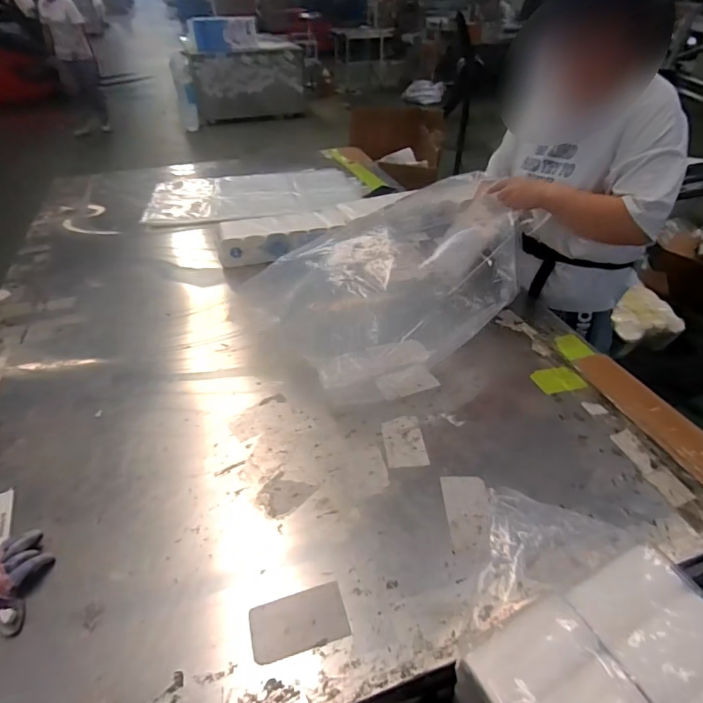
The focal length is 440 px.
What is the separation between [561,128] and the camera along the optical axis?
3.431 ft

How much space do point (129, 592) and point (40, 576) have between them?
0.460ft

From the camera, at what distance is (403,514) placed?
71.1 centimetres

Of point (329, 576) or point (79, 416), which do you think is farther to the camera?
point (79, 416)

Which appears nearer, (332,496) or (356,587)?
(356,587)

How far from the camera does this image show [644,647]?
17.14 inches

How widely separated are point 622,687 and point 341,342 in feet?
2.46

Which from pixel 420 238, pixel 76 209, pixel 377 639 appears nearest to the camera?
pixel 377 639

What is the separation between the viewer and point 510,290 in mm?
984

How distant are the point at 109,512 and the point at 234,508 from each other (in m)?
0.21

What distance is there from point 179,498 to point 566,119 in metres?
1.15

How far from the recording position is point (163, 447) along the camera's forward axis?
2.734 ft

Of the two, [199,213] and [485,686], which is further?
[199,213]

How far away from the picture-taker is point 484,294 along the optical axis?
3.129 feet

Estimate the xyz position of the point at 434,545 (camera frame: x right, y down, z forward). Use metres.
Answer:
(0.128, 0.299, 0.672)

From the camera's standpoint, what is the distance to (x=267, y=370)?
0.99 meters

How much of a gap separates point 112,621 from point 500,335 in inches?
36.42

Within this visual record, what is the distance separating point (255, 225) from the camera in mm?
1322

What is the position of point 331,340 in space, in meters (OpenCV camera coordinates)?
(-0.047, -0.024, 1.023)

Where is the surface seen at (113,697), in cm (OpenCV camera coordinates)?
(-28.6, 41.7, 52.3)

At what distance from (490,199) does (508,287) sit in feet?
0.75

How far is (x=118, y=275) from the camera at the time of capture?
163.7cm

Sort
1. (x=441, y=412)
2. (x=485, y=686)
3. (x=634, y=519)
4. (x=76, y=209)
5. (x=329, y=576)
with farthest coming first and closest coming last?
(x=76, y=209)
(x=441, y=412)
(x=634, y=519)
(x=329, y=576)
(x=485, y=686)
